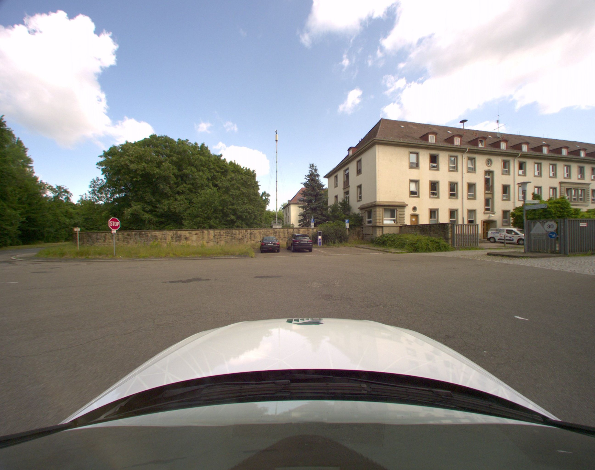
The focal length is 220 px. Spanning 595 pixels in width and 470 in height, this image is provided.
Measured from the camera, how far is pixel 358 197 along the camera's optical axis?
3086 centimetres

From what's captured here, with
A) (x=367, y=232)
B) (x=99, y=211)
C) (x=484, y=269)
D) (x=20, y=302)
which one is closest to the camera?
(x=20, y=302)

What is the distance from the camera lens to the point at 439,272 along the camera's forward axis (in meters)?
8.26

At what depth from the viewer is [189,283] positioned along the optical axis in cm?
661

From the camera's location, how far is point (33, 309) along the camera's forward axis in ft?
14.5

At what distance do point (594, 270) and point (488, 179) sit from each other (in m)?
29.5

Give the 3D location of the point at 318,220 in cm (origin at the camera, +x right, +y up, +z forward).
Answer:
(216, 175, 2919)

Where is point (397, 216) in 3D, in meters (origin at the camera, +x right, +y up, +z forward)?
(11.54, 2.03, 26.81)

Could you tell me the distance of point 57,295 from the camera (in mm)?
5531

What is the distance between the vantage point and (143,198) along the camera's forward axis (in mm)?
35701

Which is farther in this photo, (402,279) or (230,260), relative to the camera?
(230,260)

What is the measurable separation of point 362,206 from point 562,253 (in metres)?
18.3

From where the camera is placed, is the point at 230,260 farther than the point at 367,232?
No

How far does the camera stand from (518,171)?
31.1 metres

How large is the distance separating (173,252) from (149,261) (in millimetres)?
2880

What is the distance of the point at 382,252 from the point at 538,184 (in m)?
31.5

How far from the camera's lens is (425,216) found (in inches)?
1090

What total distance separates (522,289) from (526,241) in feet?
42.7

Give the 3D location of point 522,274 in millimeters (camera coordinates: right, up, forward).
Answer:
(7762, -1402, 7823)

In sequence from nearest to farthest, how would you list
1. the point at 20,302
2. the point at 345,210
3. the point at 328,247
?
the point at 20,302
the point at 328,247
the point at 345,210

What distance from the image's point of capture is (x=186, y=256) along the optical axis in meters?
16.5

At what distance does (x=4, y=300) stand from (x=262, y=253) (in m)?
14.3

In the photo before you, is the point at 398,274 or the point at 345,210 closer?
the point at 398,274
